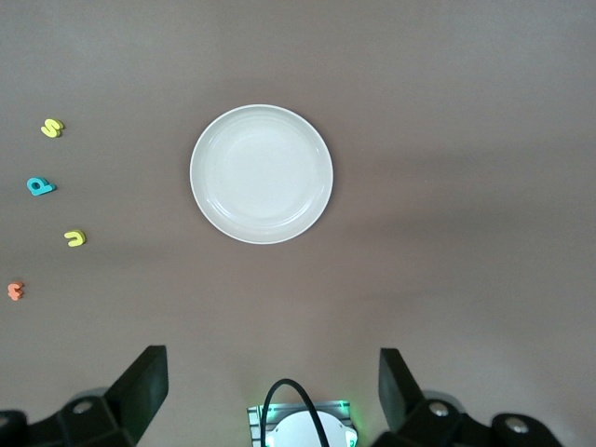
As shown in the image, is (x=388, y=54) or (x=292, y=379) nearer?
(x=388, y=54)

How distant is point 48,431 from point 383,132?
1.600 ft

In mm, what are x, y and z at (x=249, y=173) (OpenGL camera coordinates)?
(-74, 74, -519)

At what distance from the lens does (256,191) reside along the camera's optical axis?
53.0cm

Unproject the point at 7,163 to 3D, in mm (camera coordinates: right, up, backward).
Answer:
(-415, 87, -506)

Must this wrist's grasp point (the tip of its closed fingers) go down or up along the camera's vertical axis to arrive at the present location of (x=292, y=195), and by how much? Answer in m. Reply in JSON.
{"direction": "up", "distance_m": 0.104}

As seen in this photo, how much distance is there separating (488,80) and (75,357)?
31.40 inches

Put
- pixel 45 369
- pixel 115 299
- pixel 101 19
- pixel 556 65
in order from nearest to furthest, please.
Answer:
pixel 101 19 → pixel 556 65 → pixel 115 299 → pixel 45 369

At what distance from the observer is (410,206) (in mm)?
550

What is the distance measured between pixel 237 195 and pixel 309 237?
0.425ft

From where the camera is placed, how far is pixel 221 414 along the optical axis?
0.693 meters

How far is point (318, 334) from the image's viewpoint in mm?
632

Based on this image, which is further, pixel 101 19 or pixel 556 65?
pixel 556 65

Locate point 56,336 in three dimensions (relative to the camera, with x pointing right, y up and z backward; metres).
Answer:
(-0.421, -0.193, -0.615)

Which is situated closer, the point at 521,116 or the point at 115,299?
the point at 521,116

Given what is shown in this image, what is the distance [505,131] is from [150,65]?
498 millimetres

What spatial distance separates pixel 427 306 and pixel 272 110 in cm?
41.4

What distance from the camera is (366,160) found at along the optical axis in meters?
0.522

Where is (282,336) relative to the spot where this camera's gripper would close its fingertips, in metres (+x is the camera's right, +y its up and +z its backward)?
(-0.020, -0.136, -0.467)

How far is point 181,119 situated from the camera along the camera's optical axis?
493 millimetres

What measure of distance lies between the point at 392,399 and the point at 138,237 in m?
0.515

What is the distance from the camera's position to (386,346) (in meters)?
0.647

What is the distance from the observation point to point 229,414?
69.4 cm

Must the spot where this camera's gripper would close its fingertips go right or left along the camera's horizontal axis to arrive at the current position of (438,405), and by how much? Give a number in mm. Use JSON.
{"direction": "right", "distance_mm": 51}

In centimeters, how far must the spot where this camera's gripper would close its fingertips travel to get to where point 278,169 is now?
38.2

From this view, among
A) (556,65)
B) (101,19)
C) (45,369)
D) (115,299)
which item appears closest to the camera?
(101,19)

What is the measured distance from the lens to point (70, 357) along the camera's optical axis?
2.074 feet
